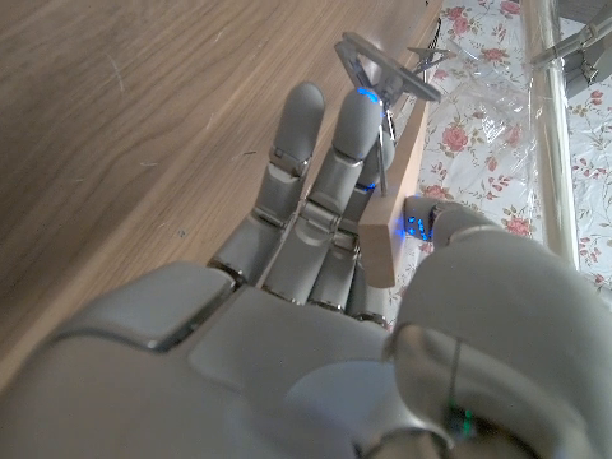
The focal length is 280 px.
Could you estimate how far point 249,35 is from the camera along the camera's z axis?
0.858ft

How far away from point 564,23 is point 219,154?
1336mm

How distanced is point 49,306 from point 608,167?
3.921 feet

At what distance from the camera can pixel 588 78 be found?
0.392 meters

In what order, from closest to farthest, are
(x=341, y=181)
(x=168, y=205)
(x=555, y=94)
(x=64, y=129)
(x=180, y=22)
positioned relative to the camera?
(x=341, y=181), (x=64, y=129), (x=180, y=22), (x=168, y=205), (x=555, y=94)

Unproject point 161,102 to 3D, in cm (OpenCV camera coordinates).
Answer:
(-9.9, -8.2, 22.1)

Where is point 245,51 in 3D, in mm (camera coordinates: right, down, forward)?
(-50, -144, 266)

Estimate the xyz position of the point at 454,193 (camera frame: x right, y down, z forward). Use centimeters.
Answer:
(43.7, -9.8, 77.7)

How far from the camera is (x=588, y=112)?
78.7 centimetres

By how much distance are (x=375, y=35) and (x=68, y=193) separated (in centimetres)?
49.6

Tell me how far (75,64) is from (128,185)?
0.073m

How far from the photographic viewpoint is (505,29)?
94.1cm

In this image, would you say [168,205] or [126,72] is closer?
[126,72]

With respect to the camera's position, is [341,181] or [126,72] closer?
[341,181]

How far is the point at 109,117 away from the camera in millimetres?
197

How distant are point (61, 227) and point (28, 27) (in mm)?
98

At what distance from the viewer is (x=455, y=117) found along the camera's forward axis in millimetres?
867

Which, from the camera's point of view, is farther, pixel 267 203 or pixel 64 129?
pixel 64 129

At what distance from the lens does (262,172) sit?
0.360m

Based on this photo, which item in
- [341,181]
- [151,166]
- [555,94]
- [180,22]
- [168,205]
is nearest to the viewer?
[341,181]

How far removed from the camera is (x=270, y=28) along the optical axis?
280mm

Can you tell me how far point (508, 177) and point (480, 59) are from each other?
44.8cm

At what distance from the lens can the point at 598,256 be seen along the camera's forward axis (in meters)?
0.646
